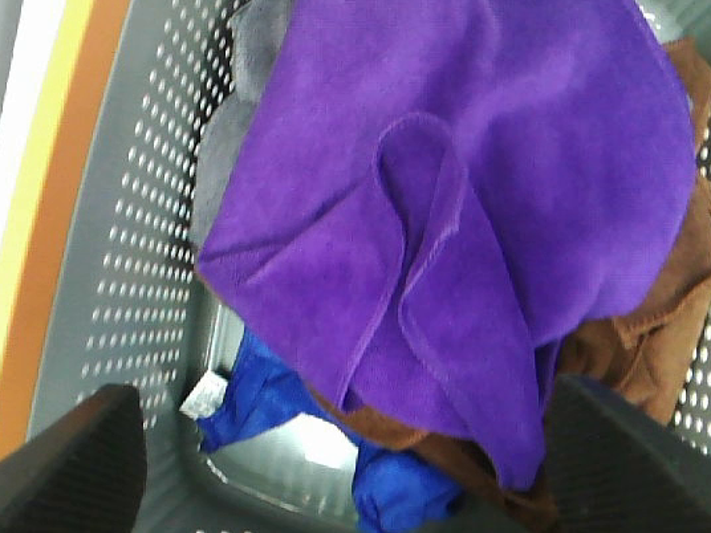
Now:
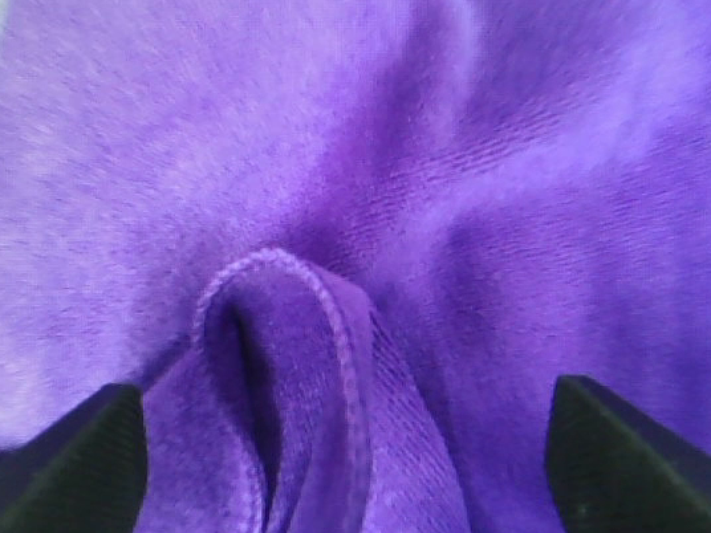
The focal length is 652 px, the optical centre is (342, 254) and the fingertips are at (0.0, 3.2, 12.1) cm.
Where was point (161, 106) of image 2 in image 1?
[355, 55]
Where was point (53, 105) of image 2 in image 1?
[311, 52]
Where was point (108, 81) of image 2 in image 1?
[333, 42]
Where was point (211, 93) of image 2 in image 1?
[377, 50]
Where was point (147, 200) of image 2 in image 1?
[347, 102]
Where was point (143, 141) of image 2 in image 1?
[347, 72]
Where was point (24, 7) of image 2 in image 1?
[302, 8]
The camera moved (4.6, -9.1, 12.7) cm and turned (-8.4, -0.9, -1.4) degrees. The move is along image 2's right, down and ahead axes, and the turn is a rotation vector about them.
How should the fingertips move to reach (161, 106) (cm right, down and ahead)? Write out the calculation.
Same point in image 1: (355, 55)
Lens distortion: small
With the camera's turn undone = (355, 55) rotated by (8.4, 0.9, 1.4) degrees = (373, -55)
Shift in x = 373 - 161 = 212 px
Pixels from centre = 373 - 342 = 31 px
Depth = (focal length * move right - pixels from centre * move ahead) / shift = (652 * 4.6 - 31 * 12.7) / 212 = (2999.2 - 393.7) / 212 = 2605.5 / 212 = 12.3 cm
Right of the camera = (x - centre x) * depth / focal length = (161 - 342) * 12.3 / 652 = -3.4 cm
Down from the camera = (y - centre y) * depth / focal length = (106 - 254) * 12.3 / 652 = -2.8 cm
From the fingertips = (right, down, depth) - fingertips = (-3.4, -2.8, 12.3) - (0.0, 3.2, 12.1) = (-3.4, -6.0, 0.2) cm
Is that point where the fingertips would close? no
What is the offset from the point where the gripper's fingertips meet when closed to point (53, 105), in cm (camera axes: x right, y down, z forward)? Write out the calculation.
Same point in image 1: (311, 52)
Lens distortion: small
With the camera's turn undone = (311, 52) rotated by (8.4, 0.9, 1.4) degrees = (326, -59)
Shift in x = 326 - 53 = 273 px
Pixels from centre = 326 - 342 = -16 px
Depth = (focal length * move right - pixels from centre * move ahead) / shift = (652 * 4.6 - (-16) * 12.7) / 273 = (2999.2 - (-203.2)) / 273 = 3202.4 / 273 = 11.7 cm
Right of the camera = (x - centre x) * depth / focal length = (53 - 342) * 11.7 / 652 = -5.2 cm
Down from the camera = (y - centre y) * depth / focal length = (105 - 254) * 11.7 / 652 = -2.7 cm
From the fingertips = (right, down, depth) - fingertips = (-5.2, -2.7, 11.7) - (0.0, 3.2, 12.1) = (-5.2, -5.9, -0.4) cm
Is that point where the fingertips would close? no
